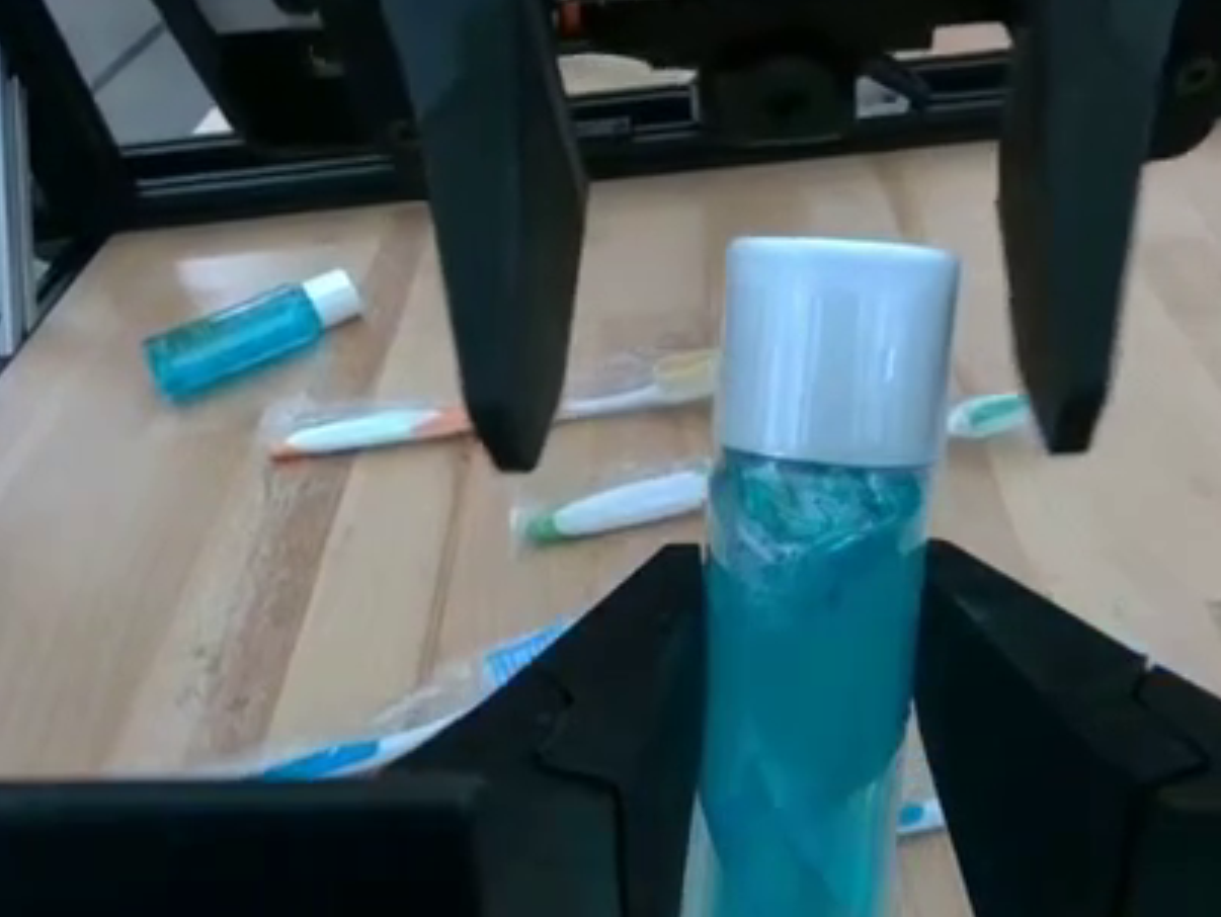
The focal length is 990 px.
Prompt: What's the white cap at (839, 305)'s width? Answer in a sentence.
Response: To fit around the white cap at (839, 305), the fingers should spread 0.8 inches.

Prompt: Give an estimate of the distance between the white cap at (839, 305) and the blue tube at (812, 523). Answer in a sentence.
Response: A straight line from the white cap at (839, 305) to the blue tube at (812, 523) would be 0.8 inches long.

Prompt: Tell me which of the small mouthwash bottle at (265, 329) and the blue tube at (812, 523) is more distant from the lens. Answer in a sentence.
Response: Comparing the small mouthwash bottle at (265, 329) with the blue tube at (812, 523), the object at greater depth is the small mouthwash bottle.

Prompt: Which is the more faraway one, the white cap at (839, 305) or the toothbrush at (678, 387)? Answer in a sentence.
Response: When the white cap at (839, 305) and the toothbrush at (678, 387) are compared by camera distance, the farther is the toothbrush.

